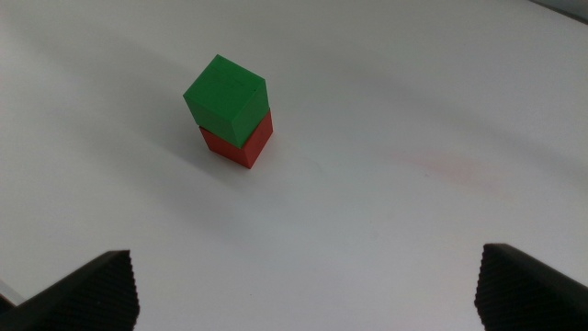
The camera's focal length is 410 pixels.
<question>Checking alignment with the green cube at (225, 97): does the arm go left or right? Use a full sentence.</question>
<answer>Relative to my fingers, the green cube at (225, 97) is on my left.</answer>
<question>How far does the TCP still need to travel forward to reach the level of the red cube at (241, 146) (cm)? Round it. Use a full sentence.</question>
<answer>Counting only the direction the gripper points, the red cube at (241, 146) is ahead of the jaw tips by 26 centimetres.</answer>
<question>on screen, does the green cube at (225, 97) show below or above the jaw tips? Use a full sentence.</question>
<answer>In the photo, the green cube at (225, 97) is above the jaw tips.</answer>
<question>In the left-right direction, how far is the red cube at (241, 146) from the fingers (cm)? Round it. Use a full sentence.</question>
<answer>The lateral offset of the red cube at (241, 146) from the gripper fingertips is 6 centimetres left.</answer>
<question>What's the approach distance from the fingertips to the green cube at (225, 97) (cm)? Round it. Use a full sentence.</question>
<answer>Along where the gripper points, the separation between its tips and the green cube at (225, 97) is 24 centimetres.</answer>
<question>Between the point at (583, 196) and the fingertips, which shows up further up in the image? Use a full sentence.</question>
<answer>The point at (583, 196) is further up in the image.</answer>
